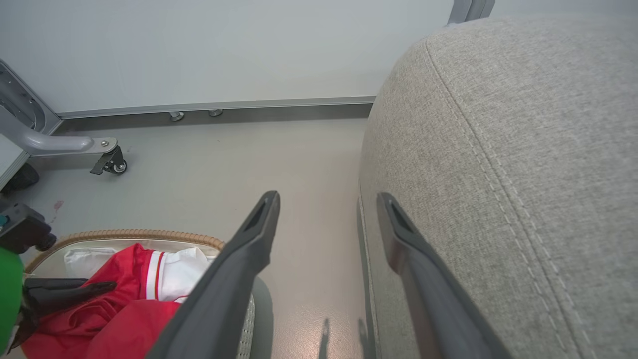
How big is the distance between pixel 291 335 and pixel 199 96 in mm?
550

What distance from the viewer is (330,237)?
0.462m

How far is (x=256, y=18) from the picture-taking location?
18.03 inches

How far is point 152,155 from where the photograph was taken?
2.012 ft

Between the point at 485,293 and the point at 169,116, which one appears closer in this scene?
the point at 485,293

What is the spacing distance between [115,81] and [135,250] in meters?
0.461

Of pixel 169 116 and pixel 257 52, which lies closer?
pixel 257 52

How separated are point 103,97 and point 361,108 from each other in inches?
25.89

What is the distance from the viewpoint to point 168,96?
0.586 metres

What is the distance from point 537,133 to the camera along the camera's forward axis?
133mm

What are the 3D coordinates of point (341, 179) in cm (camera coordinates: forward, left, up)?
(54.2, -5.0, -0.1)

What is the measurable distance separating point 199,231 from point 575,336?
521 mm

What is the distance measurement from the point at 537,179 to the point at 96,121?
98.5cm

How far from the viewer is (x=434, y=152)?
0.171m

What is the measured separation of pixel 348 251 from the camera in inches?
17.52

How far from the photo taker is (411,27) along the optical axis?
1.556 ft

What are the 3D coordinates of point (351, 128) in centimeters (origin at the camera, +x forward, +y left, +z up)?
(63.9, -8.7, 13.1)

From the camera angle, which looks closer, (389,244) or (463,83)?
(389,244)

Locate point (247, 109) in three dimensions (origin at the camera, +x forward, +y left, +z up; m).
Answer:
(0.707, 0.206, 0.201)

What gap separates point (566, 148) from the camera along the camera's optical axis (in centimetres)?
12.3

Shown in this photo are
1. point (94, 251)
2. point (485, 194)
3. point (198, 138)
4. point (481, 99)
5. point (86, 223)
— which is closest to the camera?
point (485, 194)

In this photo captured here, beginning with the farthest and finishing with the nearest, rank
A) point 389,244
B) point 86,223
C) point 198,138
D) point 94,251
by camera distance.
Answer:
point 198,138 → point 86,223 → point 94,251 → point 389,244

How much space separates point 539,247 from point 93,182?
0.792 meters
